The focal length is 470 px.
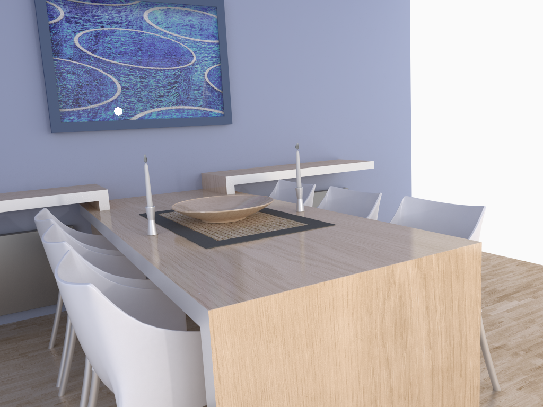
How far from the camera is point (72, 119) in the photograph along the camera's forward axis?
3021 mm

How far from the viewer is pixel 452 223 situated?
80.8 inches

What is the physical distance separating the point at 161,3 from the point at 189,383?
2.72m

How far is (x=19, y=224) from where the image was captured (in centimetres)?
300

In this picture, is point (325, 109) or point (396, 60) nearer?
point (325, 109)

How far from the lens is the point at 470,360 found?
165cm

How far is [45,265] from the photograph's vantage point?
119 inches

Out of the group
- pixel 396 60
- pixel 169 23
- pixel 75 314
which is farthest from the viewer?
pixel 396 60

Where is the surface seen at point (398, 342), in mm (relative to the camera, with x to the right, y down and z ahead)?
(396, 432, 1465)

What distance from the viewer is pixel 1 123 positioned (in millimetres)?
2891

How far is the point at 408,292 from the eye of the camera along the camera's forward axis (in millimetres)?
1463

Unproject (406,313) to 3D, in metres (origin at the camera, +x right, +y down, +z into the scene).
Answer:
(0.42, 0.35, 1.47)

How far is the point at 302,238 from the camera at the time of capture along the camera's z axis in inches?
71.5

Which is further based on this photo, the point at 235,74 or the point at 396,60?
the point at 396,60

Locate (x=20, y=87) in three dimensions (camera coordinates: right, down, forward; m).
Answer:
(-1.56, -0.72, 2.92)

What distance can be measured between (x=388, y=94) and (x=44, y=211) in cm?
314

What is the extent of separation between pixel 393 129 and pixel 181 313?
3.29 meters

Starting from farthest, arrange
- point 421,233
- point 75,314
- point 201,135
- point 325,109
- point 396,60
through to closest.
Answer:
point 396,60
point 325,109
point 201,135
point 421,233
point 75,314

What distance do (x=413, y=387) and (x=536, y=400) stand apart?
2.44 ft

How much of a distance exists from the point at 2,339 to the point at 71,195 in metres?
0.96

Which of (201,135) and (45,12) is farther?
(201,135)

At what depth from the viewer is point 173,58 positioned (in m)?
3.29

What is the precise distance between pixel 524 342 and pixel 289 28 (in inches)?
110
